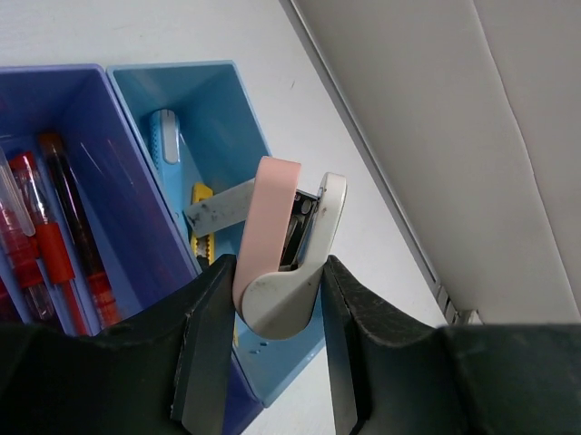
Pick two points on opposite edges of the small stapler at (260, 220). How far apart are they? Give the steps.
True size ≈ 5.5 cm
Endpoints: (235, 306), (278, 160)
Size in pixels = √((278 - 235)² + (306 - 160)²) = 152 px
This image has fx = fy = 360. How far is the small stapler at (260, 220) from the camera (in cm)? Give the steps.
Distance from the camera = focal length · true size / size in pixels = 360 · 5.5 / 152 = 13.0 cm
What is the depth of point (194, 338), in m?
0.080
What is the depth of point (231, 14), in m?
0.302
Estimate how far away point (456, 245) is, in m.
0.496
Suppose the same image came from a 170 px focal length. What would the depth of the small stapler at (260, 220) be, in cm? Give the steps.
Distance from the camera = focal length · true size / size in pixels = 170 · 5.5 / 152 = 6.2 cm
